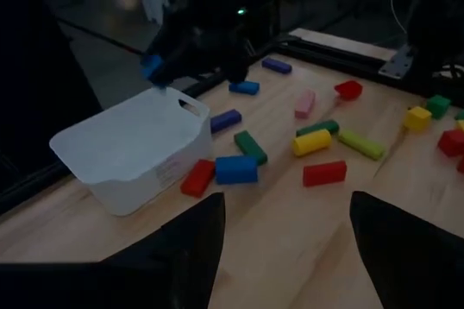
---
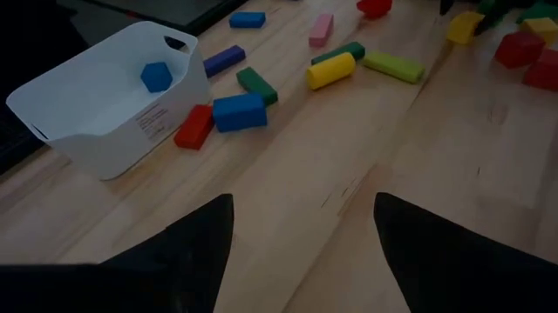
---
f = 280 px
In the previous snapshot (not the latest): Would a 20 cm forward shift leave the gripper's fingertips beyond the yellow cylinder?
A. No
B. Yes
A
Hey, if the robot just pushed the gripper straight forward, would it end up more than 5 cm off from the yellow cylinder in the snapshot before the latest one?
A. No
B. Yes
B
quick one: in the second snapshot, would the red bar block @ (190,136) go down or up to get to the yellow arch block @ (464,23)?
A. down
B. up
B
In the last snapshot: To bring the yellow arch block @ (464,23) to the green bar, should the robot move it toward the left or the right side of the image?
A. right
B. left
B
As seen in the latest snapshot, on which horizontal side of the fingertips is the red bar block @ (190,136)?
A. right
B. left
B
